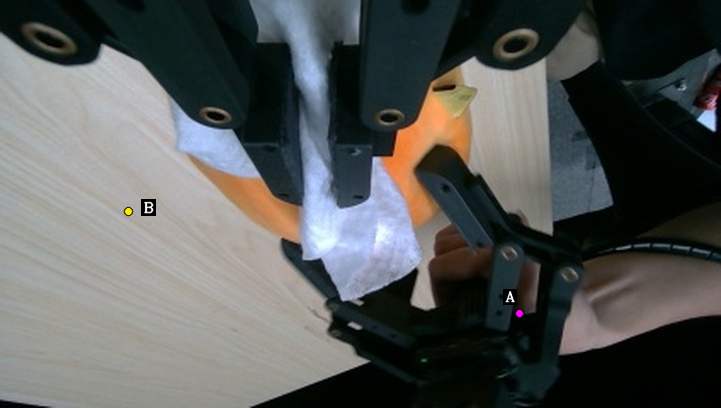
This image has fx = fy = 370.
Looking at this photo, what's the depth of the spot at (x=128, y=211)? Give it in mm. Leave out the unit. 246
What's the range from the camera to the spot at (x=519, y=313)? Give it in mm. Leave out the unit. 173
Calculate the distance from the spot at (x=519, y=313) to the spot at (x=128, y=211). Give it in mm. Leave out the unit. 246
